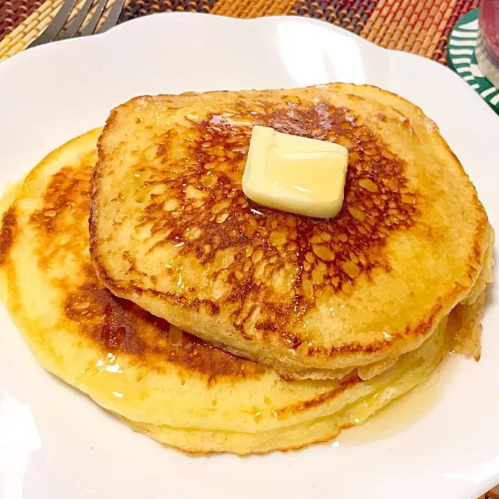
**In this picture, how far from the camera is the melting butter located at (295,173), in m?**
0.336 m

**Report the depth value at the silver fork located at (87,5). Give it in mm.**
458 mm

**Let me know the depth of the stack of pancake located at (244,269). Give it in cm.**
33.1 cm

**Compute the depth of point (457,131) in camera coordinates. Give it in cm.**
40.9 cm

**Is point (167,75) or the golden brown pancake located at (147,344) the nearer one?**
the golden brown pancake located at (147,344)

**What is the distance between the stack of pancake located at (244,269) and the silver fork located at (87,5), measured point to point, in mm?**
193 mm

